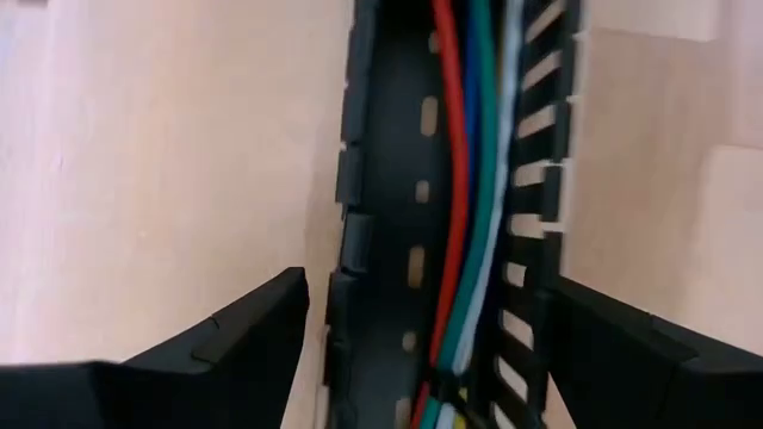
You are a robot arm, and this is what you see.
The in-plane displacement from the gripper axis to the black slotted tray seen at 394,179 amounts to 0.7 centimetres to the left and 2.4 centimetres up.
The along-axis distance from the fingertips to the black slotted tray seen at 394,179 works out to 2.6 centimetres.
